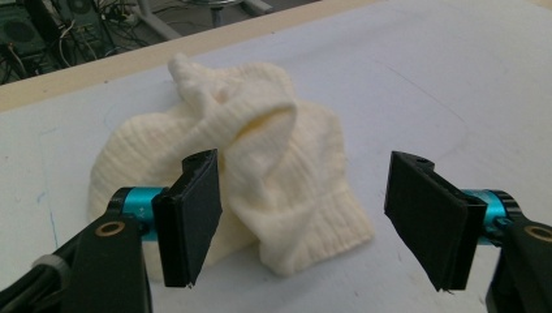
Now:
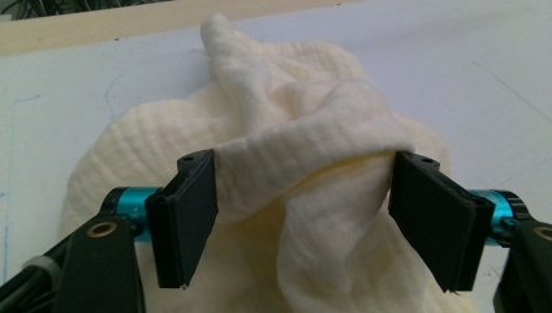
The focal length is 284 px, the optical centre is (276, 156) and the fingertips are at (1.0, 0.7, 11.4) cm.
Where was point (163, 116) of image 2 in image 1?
[147, 121]
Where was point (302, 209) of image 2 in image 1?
[233, 154]
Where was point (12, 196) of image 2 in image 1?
[50, 194]
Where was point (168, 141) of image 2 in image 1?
[152, 136]
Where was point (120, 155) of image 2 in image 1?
[122, 149]
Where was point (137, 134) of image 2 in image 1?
[131, 134]
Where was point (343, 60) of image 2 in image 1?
[274, 73]
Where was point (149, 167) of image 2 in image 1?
[141, 154]
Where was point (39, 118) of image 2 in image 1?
[59, 143]
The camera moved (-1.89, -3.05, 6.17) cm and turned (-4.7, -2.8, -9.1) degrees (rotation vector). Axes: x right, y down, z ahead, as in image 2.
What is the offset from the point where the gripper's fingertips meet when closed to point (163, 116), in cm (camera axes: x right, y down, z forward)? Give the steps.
In image 1: (147, 121)
Lens distortion: small
With the camera's turn undone = (147, 121) rotated by (4.7, 2.8, 9.1) degrees = (170, 79)
Parallax in y = 79 − 116 = -37 px
Pixels from centre = 79 − 156 = -77 px
Depth = (focal length × move down − pixels from centre × move ahead) ÷ parallax = (284 × (-3.05) − (-77) × 6.17) ÷ (-37) = (-866.2 − (-475.09)) ÷ (-37) = -391.11 ÷ (-37) = 10.6 cm
Right of the camera = (x − centre x) × depth ÷ focal length = (163 − 276) × 10.6 ÷ 284 = -4.2 cm
Down from the camera = (y − centre y) × depth ÷ focal length = (116 − 156) × 10.6 ÷ 284 = -1.5 cm
From the fingertips = (right, down, depth) − fingertips = (-4.2, -1.5, 10.6) − (1.0, 0.7, 11.4) = (-5.2, -2.2, -0.8) cm
Between the fingers? no
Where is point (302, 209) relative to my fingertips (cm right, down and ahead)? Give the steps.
In image 1: (233, 154)
Lens distortion: small
With the camera's turn undone = (233, 154) rotated by (4.7, 2.8, 9.1) degrees = (250, 125)
Parallax in y = 125 − 209 = -84 px
Pixels from centre = 125 − 156 = -31 px
Depth = (focal length × move down − pixels from centre × move ahead) ÷ parallax = (284 × (-3.05) − (-31) × 6.17) ÷ (-84) = (-866.2 − (-191.27)) ÷ (-84) = -674.93 ÷ (-84) = 8.0 cm
Right of the camera = (x − centre x) × depth ÷ focal length = (302 − 276) × 8.0 ÷ 284 = 0.7 cm
Down from the camera = (y − centre y) × depth ÷ focal length = (209 − 156) × 8.0 ÷ 284 = 1.5 cm
From the fingertips = (right, down, depth) − fingertips = (0.7, 1.5, 8.0) − (1.0, 0.7, 11.4) = (-0.3, 0.8, -3.4) cm
Between the fingers? maybe
